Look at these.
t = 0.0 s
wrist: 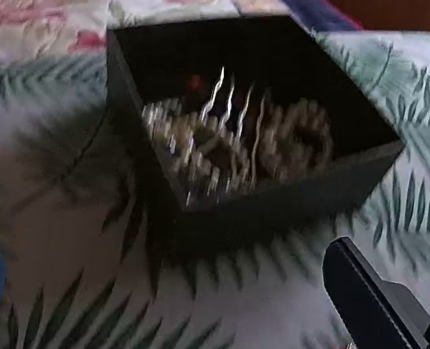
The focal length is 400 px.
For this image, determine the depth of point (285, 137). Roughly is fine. Depth: 22cm.
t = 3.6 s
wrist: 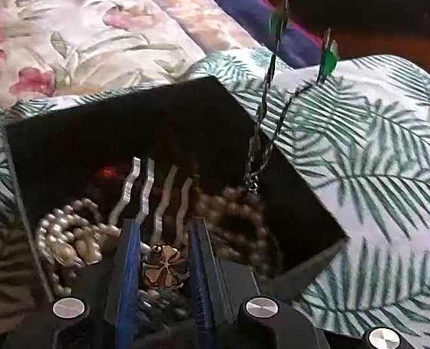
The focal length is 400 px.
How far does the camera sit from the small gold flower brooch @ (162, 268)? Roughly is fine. About 13cm.
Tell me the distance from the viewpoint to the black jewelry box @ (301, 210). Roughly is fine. Close to 19cm.
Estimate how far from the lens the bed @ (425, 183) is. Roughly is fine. Its depth is about 29cm.
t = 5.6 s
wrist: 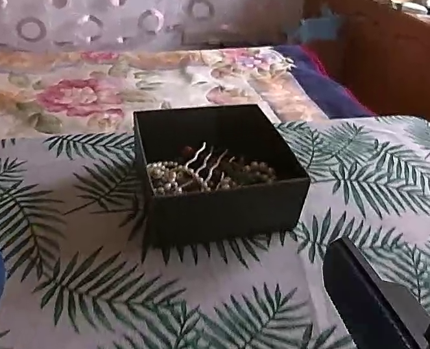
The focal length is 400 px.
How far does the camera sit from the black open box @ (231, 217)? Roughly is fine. Roughly 31cm.
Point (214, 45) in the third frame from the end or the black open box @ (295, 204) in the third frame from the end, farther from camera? It's point (214, 45) in the third frame from the end.
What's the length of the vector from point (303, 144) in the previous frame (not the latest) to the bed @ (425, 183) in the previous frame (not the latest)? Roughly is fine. About 11cm, straight-line.
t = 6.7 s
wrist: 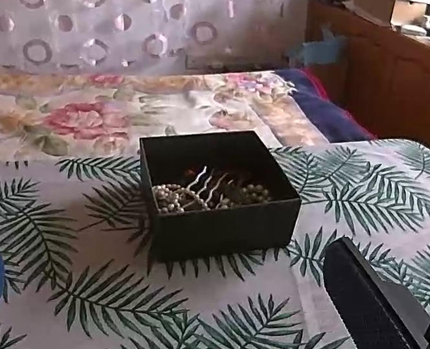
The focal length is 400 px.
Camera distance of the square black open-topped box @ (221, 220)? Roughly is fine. I'd say 33cm.
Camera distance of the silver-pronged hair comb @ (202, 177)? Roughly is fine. Close to 42cm.
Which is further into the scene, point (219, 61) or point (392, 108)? The more distant is point (219, 61).
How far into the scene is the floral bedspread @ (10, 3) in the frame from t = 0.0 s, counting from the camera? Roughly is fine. It's about 81cm away.
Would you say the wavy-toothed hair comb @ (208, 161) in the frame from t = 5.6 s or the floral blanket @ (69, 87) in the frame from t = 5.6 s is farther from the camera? Farther: the floral blanket
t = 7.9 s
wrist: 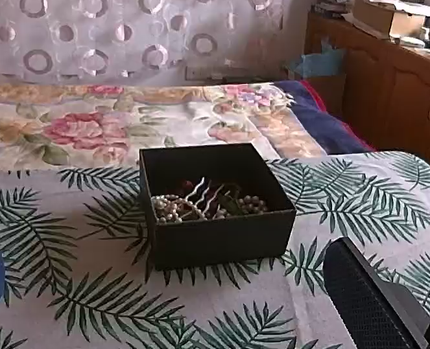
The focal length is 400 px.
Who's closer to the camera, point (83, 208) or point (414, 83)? It looks like point (83, 208) is nearer.
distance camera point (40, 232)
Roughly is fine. Roughly 37cm from the viewpoint.
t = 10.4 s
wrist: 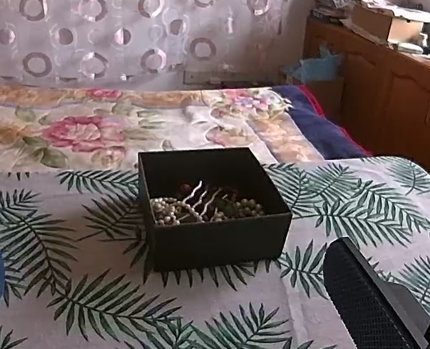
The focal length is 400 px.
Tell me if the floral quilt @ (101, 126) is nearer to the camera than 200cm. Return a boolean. True
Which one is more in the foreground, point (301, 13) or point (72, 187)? Point (72, 187) is in front.
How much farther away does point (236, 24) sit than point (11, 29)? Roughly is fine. My estimate is 34cm.
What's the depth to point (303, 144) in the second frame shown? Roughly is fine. Somewhere near 29cm.
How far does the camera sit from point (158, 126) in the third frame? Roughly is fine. Looks like 38cm.
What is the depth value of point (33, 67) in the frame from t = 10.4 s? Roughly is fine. Estimated at 194cm.
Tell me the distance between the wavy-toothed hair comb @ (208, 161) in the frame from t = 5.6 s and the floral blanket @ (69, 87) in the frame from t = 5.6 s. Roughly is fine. About 95cm, straight-line.
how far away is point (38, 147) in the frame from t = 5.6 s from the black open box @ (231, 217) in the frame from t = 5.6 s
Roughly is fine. Looks like 23cm.
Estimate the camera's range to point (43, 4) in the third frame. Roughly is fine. I'd say 178cm.
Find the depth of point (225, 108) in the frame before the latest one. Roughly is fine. That's 141cm.
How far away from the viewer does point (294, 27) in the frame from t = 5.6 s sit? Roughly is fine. Around 190cm.
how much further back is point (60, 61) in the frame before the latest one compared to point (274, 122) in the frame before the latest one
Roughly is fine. Point (60, 61) in the frame before the latest one is 63cm farther back.
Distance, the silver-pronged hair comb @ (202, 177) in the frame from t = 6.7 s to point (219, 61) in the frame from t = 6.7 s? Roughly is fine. Just about 193cm.
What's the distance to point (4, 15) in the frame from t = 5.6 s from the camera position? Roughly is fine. 173cm.
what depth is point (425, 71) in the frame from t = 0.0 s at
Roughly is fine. Maybe 36cm.
